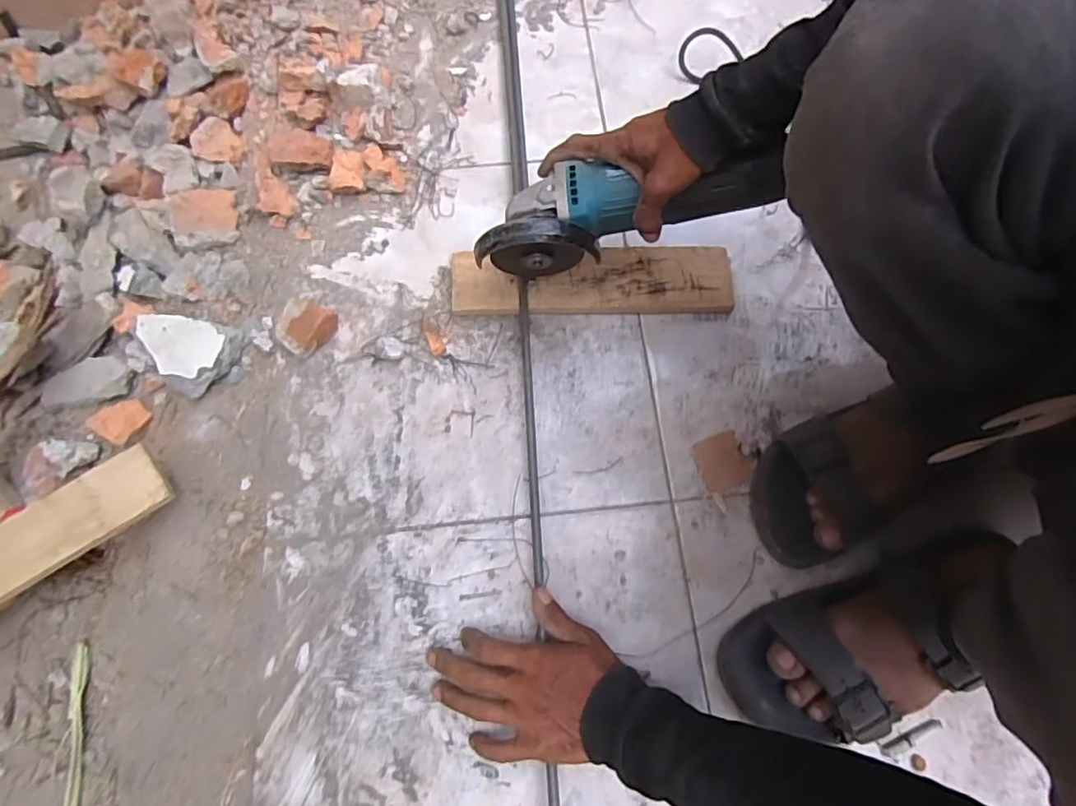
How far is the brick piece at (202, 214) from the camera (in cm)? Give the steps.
Endpoints: (165, 215), (238, 215)
True size ≈ 7.9 cm
Size in the image = 238 - 165 = 73 px
Focal length ≈ 570 px
Distance from the camera = focal length · true size / size in the image = 570 · 7.9 / 73 = 61.7 cm
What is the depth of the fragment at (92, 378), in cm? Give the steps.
Endpoints: (41, 392), (132, 375)
True size ≈ 9.6 cm
Size in the image = √((132 - 41)² + (392 - 375)²) = 93 px
Distance from the camera = focal length · true size / size in the image = 570 · 9.6 / 93 = 58.8 cm
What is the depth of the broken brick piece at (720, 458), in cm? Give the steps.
Endpoints: (711, 435), (734, 491)
True size ≈ 5.8 cm
Size in the image = √((734 - 711)² + (491 - 435)²) = 61 px
Distance from the camera = focal length · true size / size in the image = 570 · 5.8 / 61 = 54.2 cm
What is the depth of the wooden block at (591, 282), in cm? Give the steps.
Endpoints: (449, 279), (733, 279)
True size ≈ 29.7 cm
Size in the image = 733 - 449 = 284 px
Distance from the camera = focal length · true size / size in the image = 570 · 29.7 / 284 = 59.6 cm
